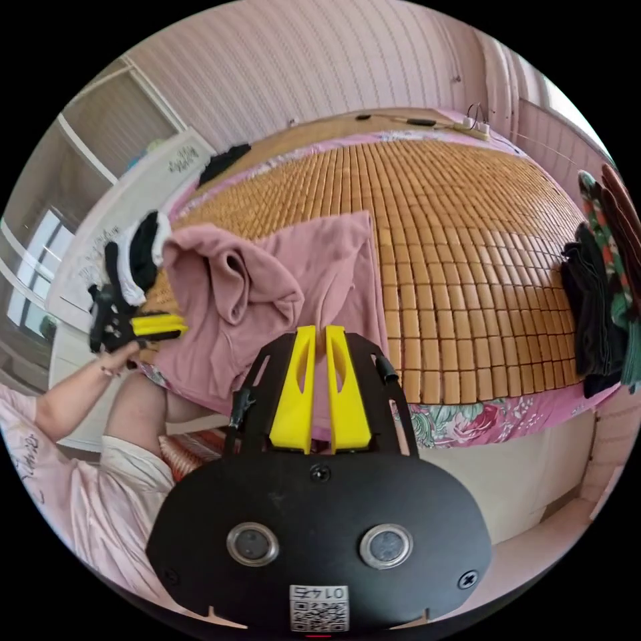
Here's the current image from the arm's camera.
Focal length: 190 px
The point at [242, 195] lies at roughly 567 mm from the camera.
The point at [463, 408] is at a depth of 170 mm.
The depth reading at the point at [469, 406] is 168 mm.
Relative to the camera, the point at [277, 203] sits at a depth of 453 mm.
